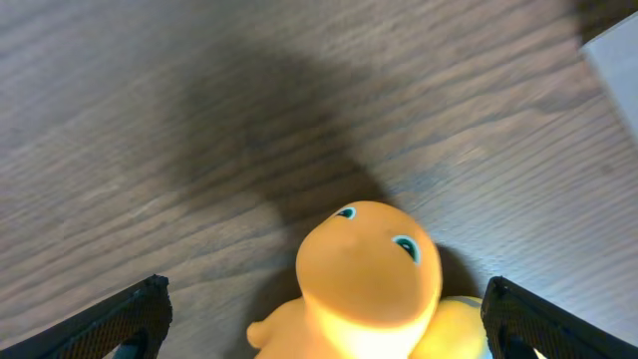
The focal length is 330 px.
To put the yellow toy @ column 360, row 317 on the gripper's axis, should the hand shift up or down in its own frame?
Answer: down
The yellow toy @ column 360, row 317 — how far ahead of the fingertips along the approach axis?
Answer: approximately 1.4 cm
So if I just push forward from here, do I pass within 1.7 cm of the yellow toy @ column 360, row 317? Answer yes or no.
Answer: no
